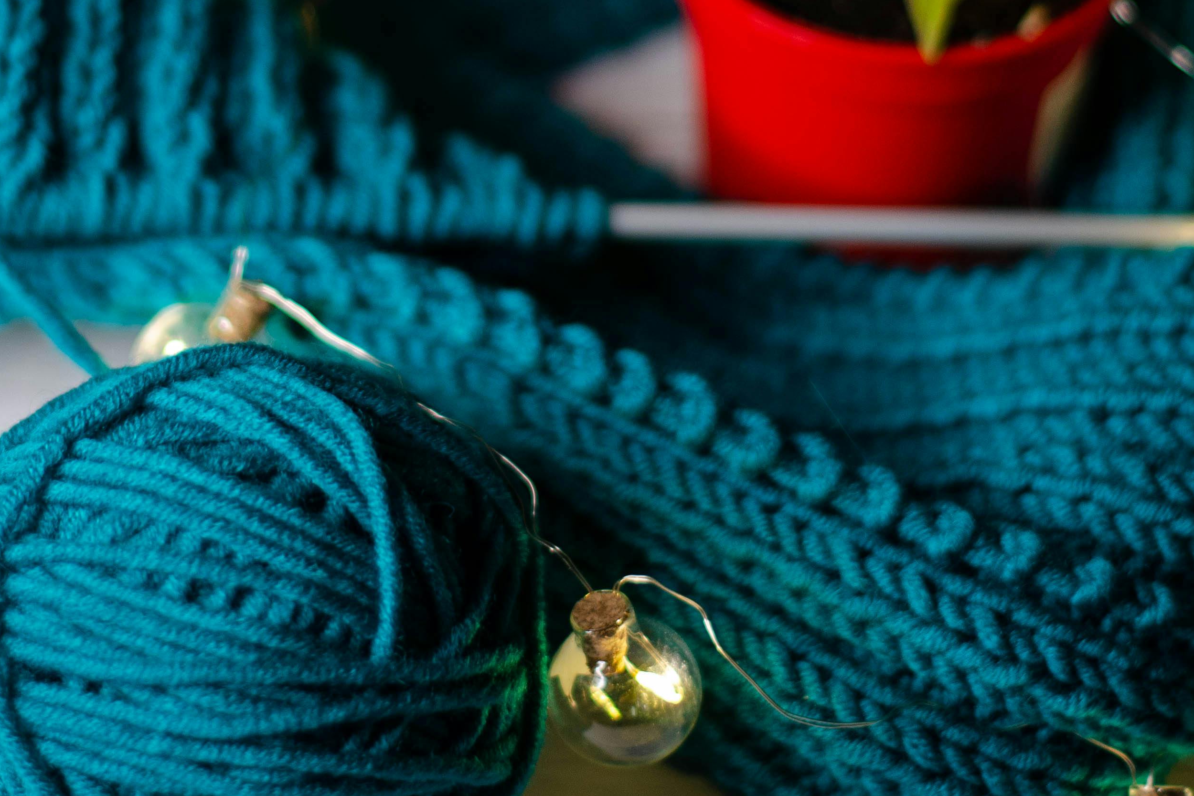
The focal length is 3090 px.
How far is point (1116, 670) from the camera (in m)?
0.42
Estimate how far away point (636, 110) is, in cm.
54.4
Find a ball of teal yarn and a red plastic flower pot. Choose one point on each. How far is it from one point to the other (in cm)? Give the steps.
Ball of teal yarn: at (225, 662), depth ≈ 39.2 cm
Red plastic flower pot: at (870, 92), depth ≈ 47.3 cm
Offset across the image ≈ 11.5 cm
Depth offset = 47.3 - 39.2 = 8.1 cm
Distance = sqrt(offset across the image^2 + depth offset^2) = sqrt(11.5^2 + 8.1^2) = 14.1 cm
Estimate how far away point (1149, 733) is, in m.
0.43
